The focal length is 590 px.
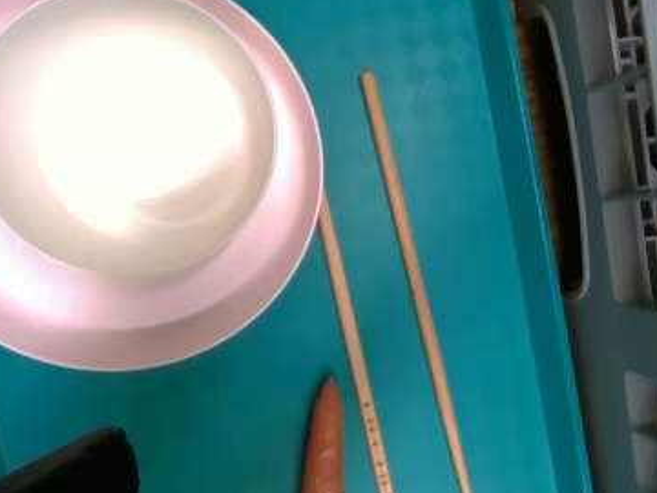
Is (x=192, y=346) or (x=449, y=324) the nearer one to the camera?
(x=192, y=346)

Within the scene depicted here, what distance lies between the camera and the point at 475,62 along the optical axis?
313 millimetres

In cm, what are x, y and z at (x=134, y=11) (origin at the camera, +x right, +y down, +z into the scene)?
(-9.0, -11.0, 29.6)

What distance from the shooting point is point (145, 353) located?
29.2 centimetres

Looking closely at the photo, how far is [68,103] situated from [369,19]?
151 mm

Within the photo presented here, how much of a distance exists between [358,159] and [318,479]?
0.162 metres

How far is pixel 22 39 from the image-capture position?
11.57 inches

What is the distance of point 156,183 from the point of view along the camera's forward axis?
0.994ft

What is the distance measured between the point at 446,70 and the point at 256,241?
13.4 centimetres

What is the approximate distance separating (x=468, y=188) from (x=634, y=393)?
134 mm

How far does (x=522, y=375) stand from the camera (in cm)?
32.1

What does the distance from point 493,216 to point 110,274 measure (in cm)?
19.5

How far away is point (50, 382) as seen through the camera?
30.6 cm

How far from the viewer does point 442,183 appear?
0.313m

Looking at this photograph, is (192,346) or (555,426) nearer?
(192,346)

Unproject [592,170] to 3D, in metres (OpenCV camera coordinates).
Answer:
(0.127, -0.037, 0.272)

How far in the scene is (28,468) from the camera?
8.2cm

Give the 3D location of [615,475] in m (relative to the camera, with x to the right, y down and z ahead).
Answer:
(0.153, 0.123, 0.296)

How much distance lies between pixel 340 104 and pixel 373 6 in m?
0.054

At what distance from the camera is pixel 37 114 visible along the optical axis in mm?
298
